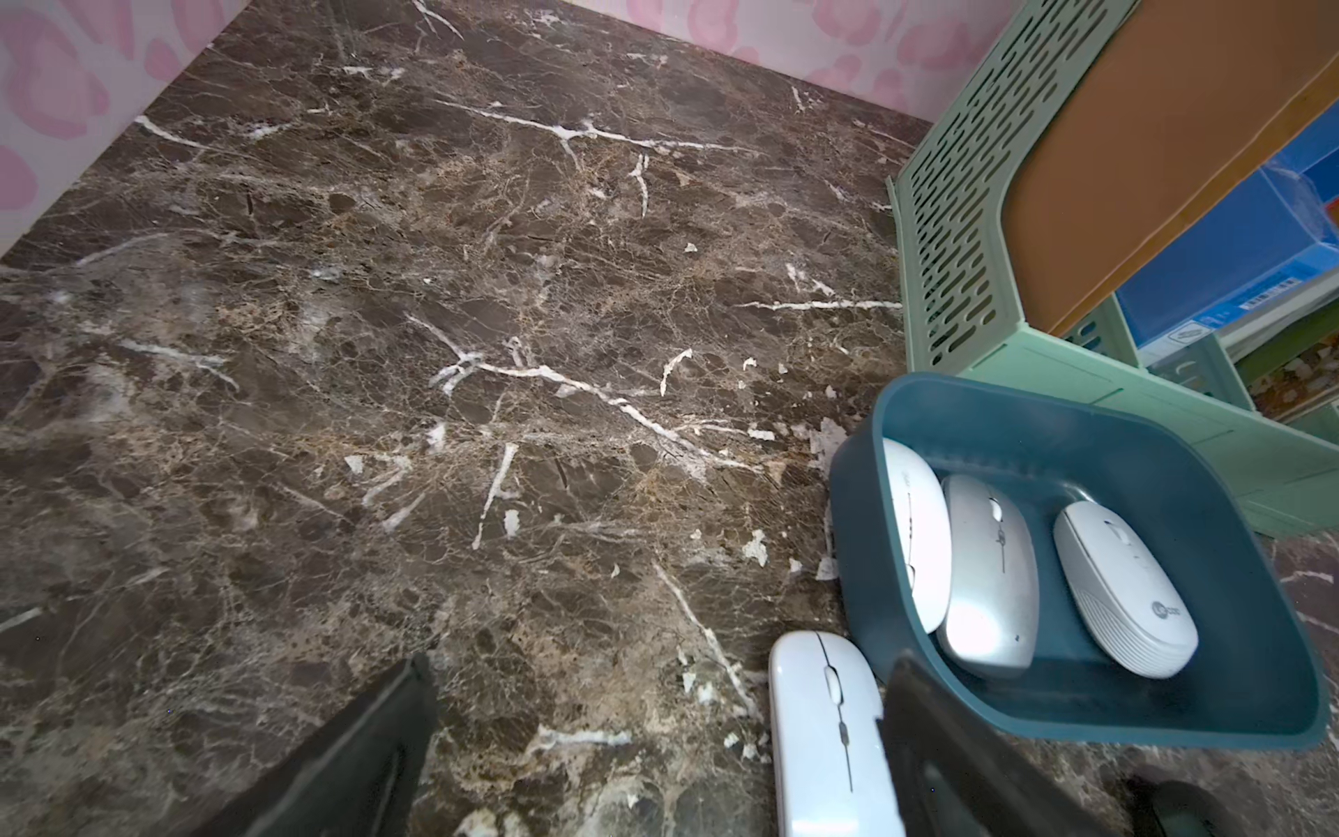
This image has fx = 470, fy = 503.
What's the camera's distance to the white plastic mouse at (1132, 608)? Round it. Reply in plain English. The camera is separated from the white plastic mouse at (1132, 608) by 11 inches.
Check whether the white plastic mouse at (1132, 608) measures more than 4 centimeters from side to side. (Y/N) Y
